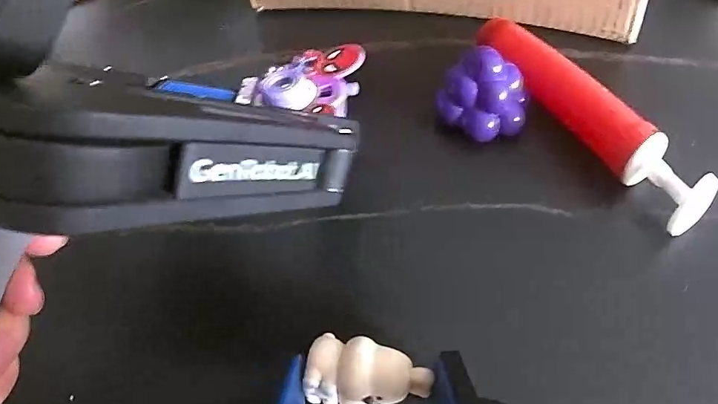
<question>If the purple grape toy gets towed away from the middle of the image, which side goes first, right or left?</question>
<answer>right</answer>
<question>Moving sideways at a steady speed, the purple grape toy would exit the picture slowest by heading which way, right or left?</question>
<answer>left</answer>
